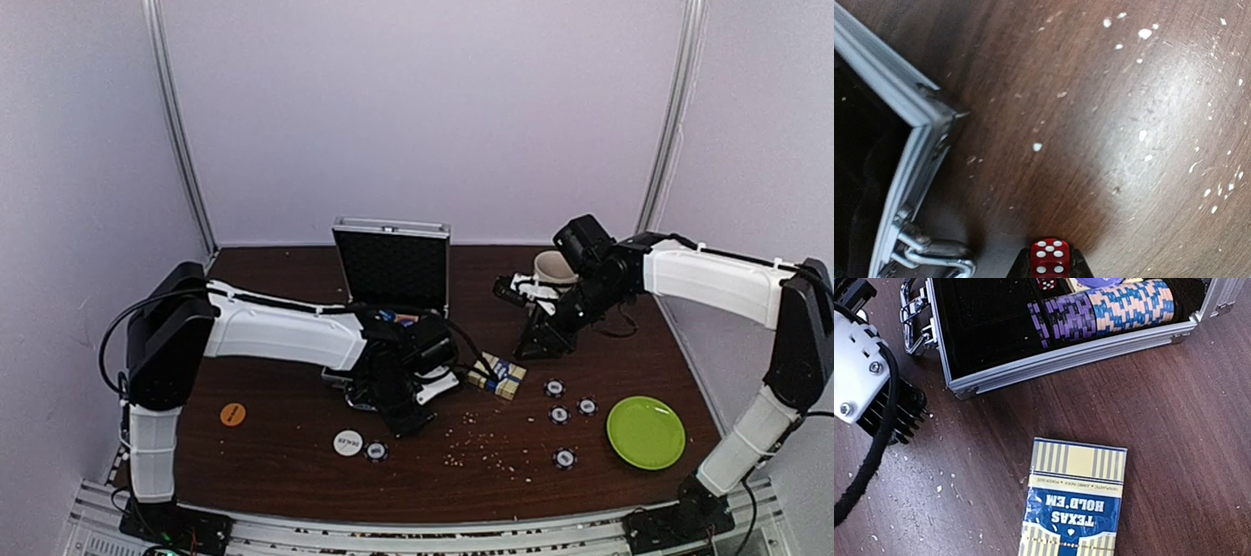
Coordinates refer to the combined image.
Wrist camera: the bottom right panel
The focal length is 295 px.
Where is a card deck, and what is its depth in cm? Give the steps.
Pixel: (1072, 508)
Edges: (1026, 502), (1119, 515)
Apparent span = √((1119 − 1026)² + (515 − 502)²) = 94 px
Physical span ≈ 6.4 cm
Distance = focal length × physical span ÷ apparent span = 295 × 6.4 ÷ 94 = 20.1 cm
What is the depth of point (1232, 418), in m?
0.202
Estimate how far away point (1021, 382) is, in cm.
23.4
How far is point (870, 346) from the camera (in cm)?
13.2
